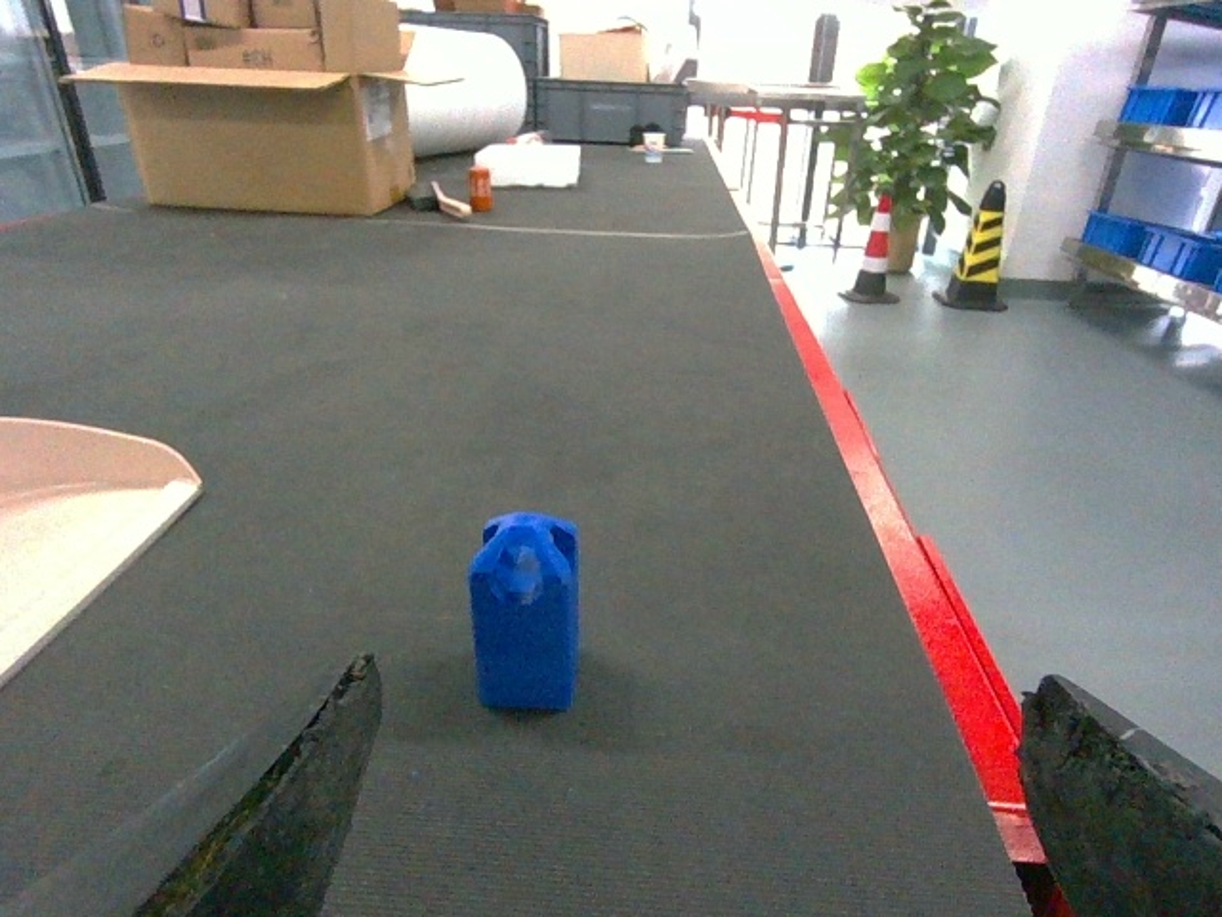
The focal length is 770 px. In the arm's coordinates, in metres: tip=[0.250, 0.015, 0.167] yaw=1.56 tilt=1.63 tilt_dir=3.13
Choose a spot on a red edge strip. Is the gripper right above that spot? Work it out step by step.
Red edge strip: pixel (982, 705)
Spot straight below the gripper: below the picture
Offset right in the picture ≈ 0.173 m
Offset up in the picture ≈ 0.207 m
Picture right, in the arm's axes = (cos(yaw), sin(yaw)) = (cos(1.56), sin(1.56)) = (0.011, 1.000)
Picture up, in the arm's axes = (-sin(yaw), cos(yaw)) = (-1.000, 0.011)
Move = offset right × picture right + offset up × picture up = 0.173 × (0.011, 1.000) + 0.207 × (-1.000, 0.011) = (-0.205, 0.175) m
Goal = tip + move = (0.250, 0.015) + (-0.205, 0.175) = (0.045, 0.190) m
Length of the move = √((-0.205)² + 0.175²) = 0.270 m
Lined up (within 0.02 m)? 0.270 ≥ 0.02, so no
